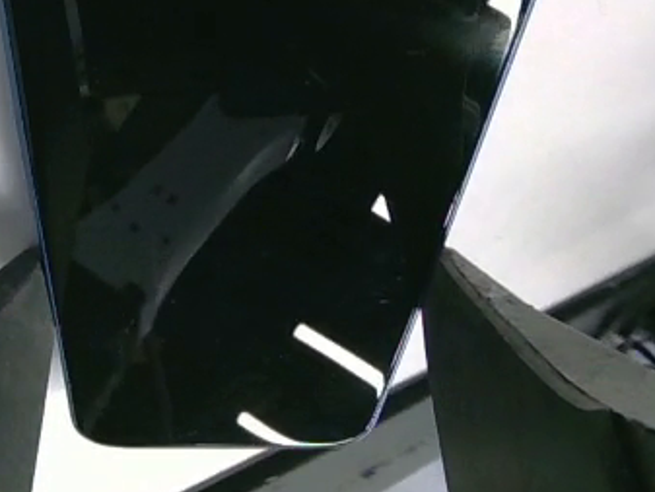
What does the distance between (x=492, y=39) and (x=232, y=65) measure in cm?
3.7

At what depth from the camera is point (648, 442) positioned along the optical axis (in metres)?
0.068

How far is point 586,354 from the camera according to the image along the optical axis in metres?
0.096

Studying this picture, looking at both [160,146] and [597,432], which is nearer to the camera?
[597,432]

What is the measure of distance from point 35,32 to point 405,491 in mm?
545

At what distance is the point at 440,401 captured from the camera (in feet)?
0.459

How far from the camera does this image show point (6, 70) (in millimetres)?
109

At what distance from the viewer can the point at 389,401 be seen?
40.7 cm

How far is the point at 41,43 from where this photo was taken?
97 millimetres

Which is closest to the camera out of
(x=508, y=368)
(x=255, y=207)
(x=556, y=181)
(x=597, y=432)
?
(x=597, y=432)

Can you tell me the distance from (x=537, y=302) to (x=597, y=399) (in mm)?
367

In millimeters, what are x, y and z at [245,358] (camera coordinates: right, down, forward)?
(-17, 23, 157)

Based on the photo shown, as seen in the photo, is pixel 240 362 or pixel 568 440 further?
pixel 240 362

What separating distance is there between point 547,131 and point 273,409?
0.141 m

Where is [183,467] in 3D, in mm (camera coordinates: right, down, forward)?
(-54, 82, 289)

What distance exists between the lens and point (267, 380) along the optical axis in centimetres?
16.4

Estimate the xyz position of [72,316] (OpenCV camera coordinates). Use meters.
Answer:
(-0.048, 0.013, 0.141)

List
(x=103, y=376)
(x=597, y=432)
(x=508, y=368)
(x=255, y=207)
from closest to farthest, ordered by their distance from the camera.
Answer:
1. (x=597, y=432)
2. (x=508, y=368)
3. (x=255, y=207)
4. (x=103, y=376)

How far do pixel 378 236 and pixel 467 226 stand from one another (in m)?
0.149

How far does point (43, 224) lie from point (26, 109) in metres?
0.024

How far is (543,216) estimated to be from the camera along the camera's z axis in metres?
0.326

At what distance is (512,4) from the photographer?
0.341 ft

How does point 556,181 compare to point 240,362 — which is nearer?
point 240,362
